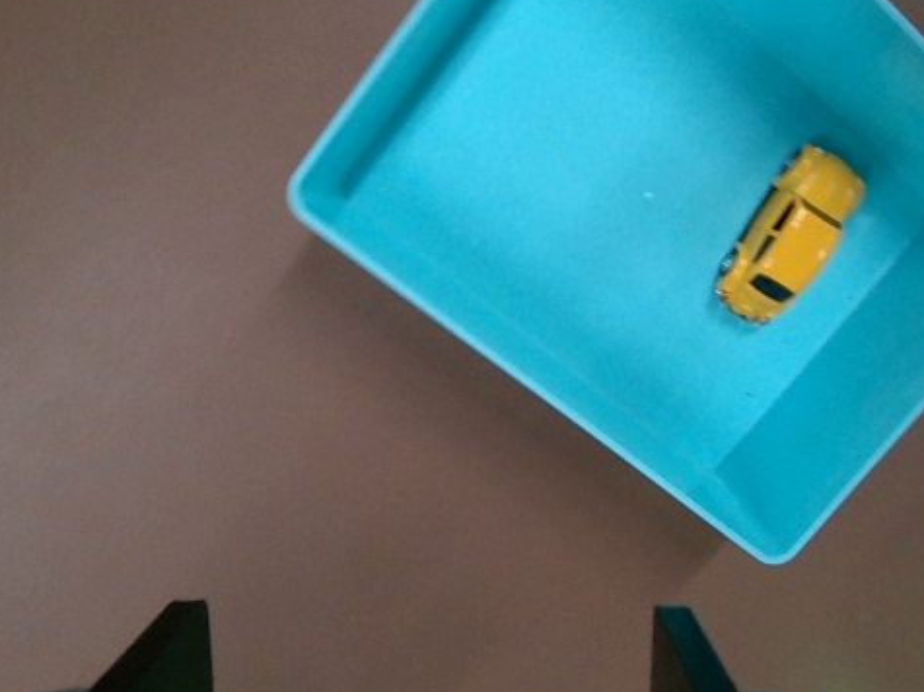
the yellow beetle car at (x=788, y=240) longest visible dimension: 106 mm.
